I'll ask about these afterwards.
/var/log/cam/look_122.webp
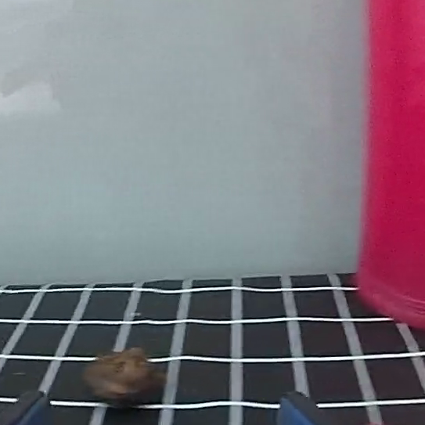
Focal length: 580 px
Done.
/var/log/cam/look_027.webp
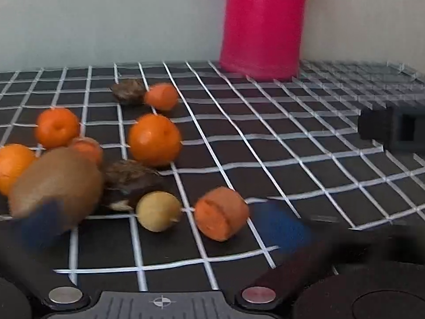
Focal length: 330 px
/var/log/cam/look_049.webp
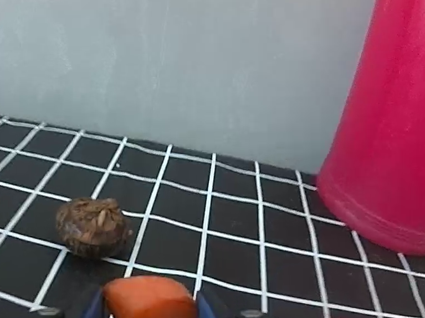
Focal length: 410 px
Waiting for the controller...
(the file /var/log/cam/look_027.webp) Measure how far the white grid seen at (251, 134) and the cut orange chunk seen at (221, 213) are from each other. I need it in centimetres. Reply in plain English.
About 16.1 centimetres, straight-line.
